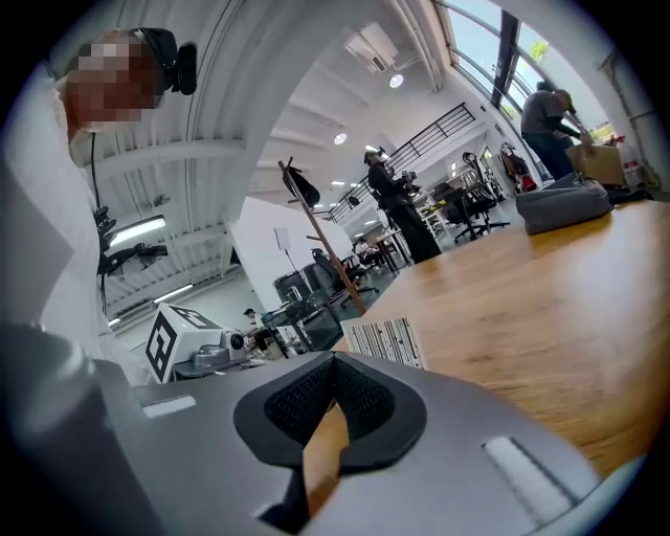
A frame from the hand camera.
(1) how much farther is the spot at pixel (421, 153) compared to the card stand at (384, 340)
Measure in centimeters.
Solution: 412.3
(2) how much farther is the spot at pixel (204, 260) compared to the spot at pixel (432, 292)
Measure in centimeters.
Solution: 303.7
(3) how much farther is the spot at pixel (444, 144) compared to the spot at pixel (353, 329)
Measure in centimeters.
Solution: 344.6
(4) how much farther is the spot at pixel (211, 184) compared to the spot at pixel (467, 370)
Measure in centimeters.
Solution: 158.8
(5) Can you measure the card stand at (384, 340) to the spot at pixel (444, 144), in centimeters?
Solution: 631.4
